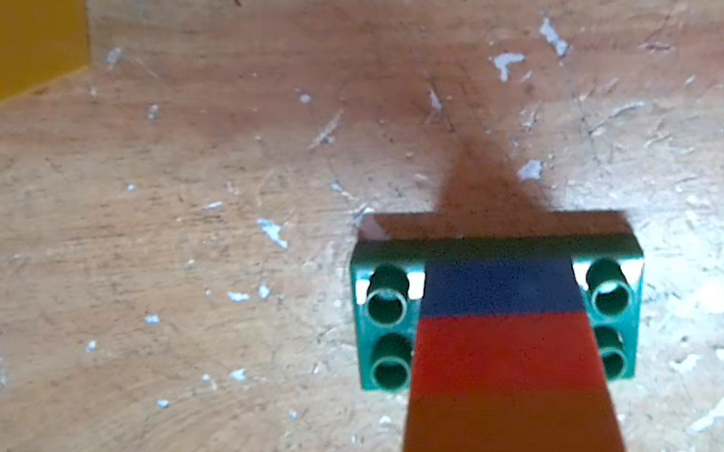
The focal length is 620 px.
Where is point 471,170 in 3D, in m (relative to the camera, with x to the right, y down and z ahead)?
(0.025, -0.012, 0.134)

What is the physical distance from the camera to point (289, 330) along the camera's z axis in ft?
0.520

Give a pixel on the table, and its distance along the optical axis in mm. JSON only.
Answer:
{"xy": [188, 102], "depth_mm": 139}

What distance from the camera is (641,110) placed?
0.122 m

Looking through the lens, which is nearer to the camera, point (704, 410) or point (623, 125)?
point (623, 125)

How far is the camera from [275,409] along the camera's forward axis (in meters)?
0.169

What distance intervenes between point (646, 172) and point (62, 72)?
118 millimetres

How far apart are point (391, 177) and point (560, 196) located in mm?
38

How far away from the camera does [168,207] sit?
0.149 meters

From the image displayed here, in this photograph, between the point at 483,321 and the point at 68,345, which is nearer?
the point at 483,321

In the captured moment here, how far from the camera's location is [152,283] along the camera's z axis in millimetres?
158

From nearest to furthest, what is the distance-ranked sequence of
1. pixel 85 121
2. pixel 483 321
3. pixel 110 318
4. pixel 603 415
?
pixel 603 415
pixel 483 321
pixel 85 121
pixel 110 318

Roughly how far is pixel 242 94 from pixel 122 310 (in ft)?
0.193

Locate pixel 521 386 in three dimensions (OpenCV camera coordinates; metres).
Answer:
(0.025, 0.023, 0.094)

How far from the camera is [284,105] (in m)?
0.135

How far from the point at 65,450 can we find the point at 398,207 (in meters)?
0.106

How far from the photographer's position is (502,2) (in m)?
0.118

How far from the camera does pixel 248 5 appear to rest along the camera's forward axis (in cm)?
12.8
